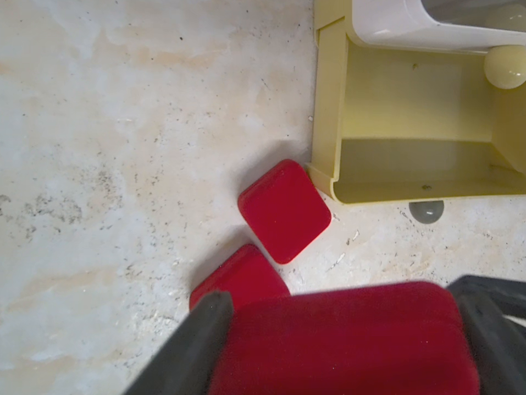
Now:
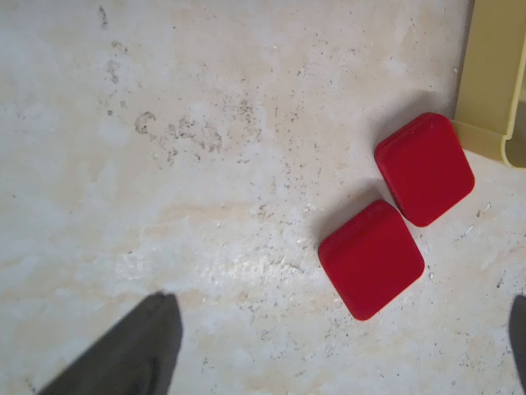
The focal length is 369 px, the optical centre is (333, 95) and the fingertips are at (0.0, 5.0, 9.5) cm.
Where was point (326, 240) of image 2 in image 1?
[197, 288]
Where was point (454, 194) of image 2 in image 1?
[312, 230]
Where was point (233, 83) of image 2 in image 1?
[89, 158]
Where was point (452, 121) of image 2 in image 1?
[305, 165]
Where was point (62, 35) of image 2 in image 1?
out of view
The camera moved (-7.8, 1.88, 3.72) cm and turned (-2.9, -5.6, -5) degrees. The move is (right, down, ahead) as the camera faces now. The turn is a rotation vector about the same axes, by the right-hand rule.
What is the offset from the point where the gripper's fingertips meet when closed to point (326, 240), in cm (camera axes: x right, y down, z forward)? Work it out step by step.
Match in image 1: (197, 288)
Lens distortion: small
With the camera's turn undone = (197, 288) rotated by (2.9, 5.6, 5) degrees = (225, 249)
Disparity in x = 225 - 326 = -101 px
Pixels from centre = 225 - 333 = -108 px
Depth = (focal length * move right - pixels from centre * move ahead) / disparity = (369 * (-7.8) - (-108) * 3.72) / (-101) = (-2878.2 - (-401.76)) / (-101) = -2476.44 / (-101) = 24.5 cm
Right of the camera ~ -0.5 cm
Down from the camera ~ 9.0 cm
Offset = (right, down, depth) - fingertips = (-0.5, 9.0, 24.5) - (0.0, 5.0, 9.5) = (-0.5, 4.0, 15.0) cm
Between the fingers? no
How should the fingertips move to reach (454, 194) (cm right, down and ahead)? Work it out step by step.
Match in image 1: (312, 230)
Lens distortion: small
With the camera's turn undone = (312, 230) rotated by (2.9, 5.6, 5) degrees = (337, 208)
Disparity in x = 337 - 454 = -117 px
Pixels from centre = 337 - 333 = 4 px
Depth = (focal length * move right - pixels from centre * move ahead) / disparity = (369 * (-7.8) - 4 * 3.72) / (-117) = (-2878.2 - 14.88) / (-117) = -2893.08 / (-117) = 24.7 cm
Right of the camera ~ 8.1 cm
Down from the camera ~ 6.1 cm
Offset = (right, down, depth) - fingertips = (8.1, 6.1, 24.7) - (0.0, 5.0, 9.5) = (8.1, 1.1, 15.2) cm
Between the fingers? no
